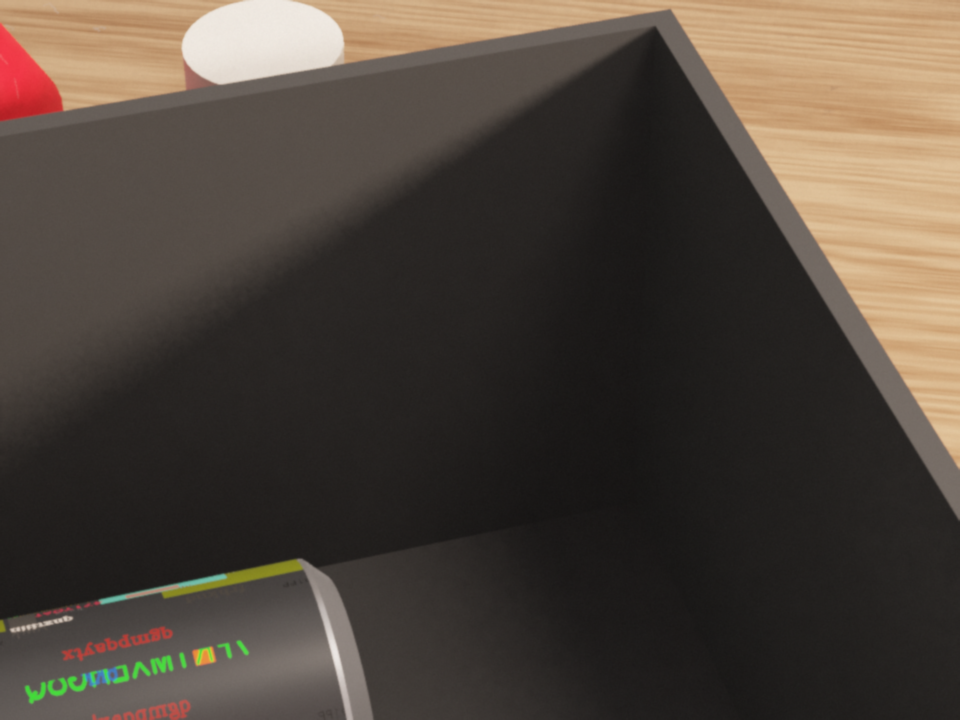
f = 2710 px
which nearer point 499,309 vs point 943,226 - Point 499,309
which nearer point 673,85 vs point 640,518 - Point 673,85
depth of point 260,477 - 52.5 cm
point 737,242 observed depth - 46.1 cm
